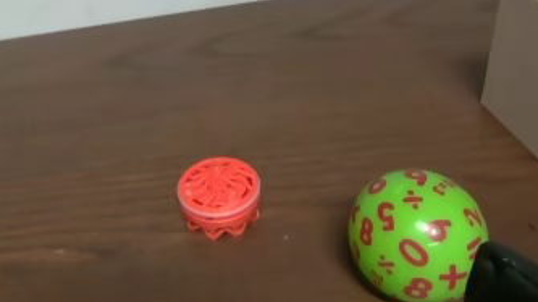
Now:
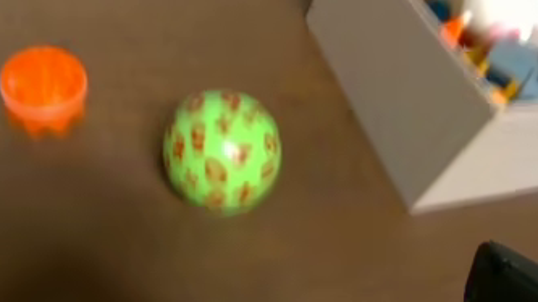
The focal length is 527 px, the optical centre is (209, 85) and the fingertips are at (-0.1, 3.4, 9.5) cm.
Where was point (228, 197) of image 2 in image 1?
[434, 286]
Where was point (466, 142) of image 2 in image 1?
out of view
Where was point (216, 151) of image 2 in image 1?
[410, 231]
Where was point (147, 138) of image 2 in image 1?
[328, 234]
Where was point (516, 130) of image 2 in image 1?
out of view
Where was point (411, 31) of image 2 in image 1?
out of view
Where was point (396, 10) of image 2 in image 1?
out of view
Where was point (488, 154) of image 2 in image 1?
out of view
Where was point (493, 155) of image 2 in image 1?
out of view
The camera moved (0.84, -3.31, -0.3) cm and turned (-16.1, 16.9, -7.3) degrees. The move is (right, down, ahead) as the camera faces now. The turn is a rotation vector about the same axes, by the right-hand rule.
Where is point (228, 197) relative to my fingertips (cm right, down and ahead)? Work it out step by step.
In image 1: (434, 286)
Lens distortion: small
With the camera's turn undone = (434, 286) rotated by (16.1, -16.9, 7.3) degrees = (243, 135)
Parallax in y = 135 - 197 = -62 px
Pixels from centre = 135 - 85 = 50 px
Depth = (focal length × move down - pixels from centre × move ahead) / parallax = (527 × (-3.31) - 50 × (-0.3)) / (-62) = (-1744.37 - (-15)) / (-62) = -1729.37 / (-62) = 27.9 cm
Right of the camera = (x - centre x) × depth / focal length = (228 - 209) × 27.9 / 527 = 1.0 cm
Down from the camera = (y - centre y) × depth / focal length = (197 - 85) × 27.9 / 527 = 5.9 cm
Offset = (right, down, depth) - fingertips = (1.0, 5.9, 27.9) - (-0.1, 3.4, 9.5) = (1.1, 2.5, 18.4) cm
Between the fingers? no
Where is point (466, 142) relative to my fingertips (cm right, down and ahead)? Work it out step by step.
In image 1: out of view, so can't triangulate
Estimated depth ≈ 27.7 cm
Right of the camera = (x - centre x) × depth / focal length = (466 - 209) × 27.7 / 527 = 13.5 cm
Down from the camera = (y - centre y) × depth / focal length = (142 - 85) × 27.7 / 527 = 3.0 cm
Offset = (right, down, depth) - fingertips = (13.5, 3.0, 27.7) - (-0.1, 3.4, 9.5) = (13.6, -0.4, 18.2) cm
Between the fingers? no
